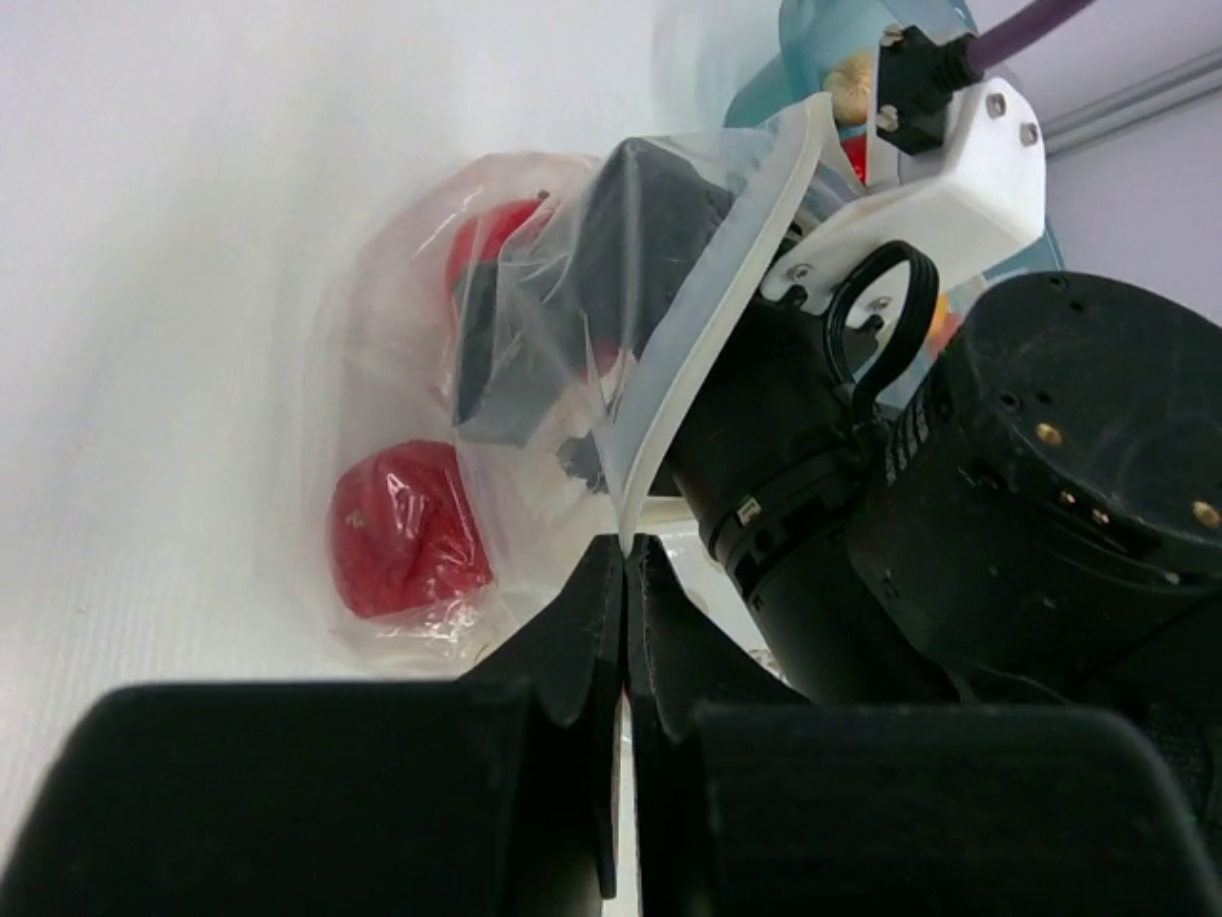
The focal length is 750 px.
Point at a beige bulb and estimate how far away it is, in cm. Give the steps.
Pixel: (850, 81)
Edges: (844, 125), (850, 56)
Apparent size = sqrt((850 - 844)^2 + (125 - 56)^2) = 69 px
Actual size: about 4.4 cm
Depth = focal length * actual size / apparent size = 750 * 4.4 / 69 = 47.8 cm
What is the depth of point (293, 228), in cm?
28.2
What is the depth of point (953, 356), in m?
0.11
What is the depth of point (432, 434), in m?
0.31
